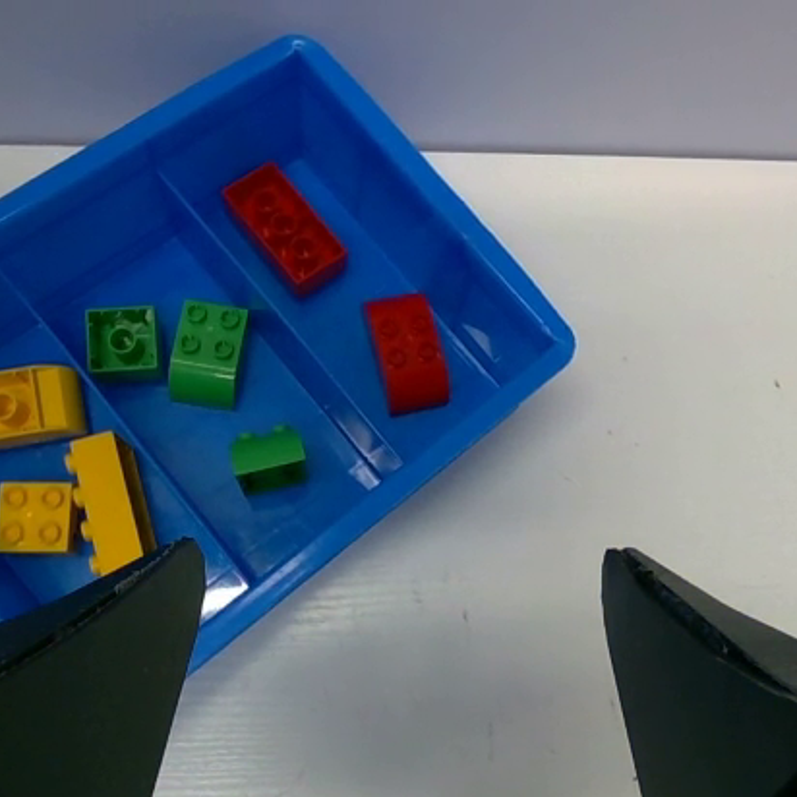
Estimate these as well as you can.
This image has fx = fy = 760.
what is distance of the red lego at (293, 236) to the camera
I need it in centimetres. Round it.
=> It's roughly 39 cm from the lens.
Guess the length of the red lego at (293, 236). I need it in centimetres. Round it.
=> My estimate is 7 cm.
In this image, is the red lego at (293, 236) narrower than 2 cm? Answer yes or no.
=> No.
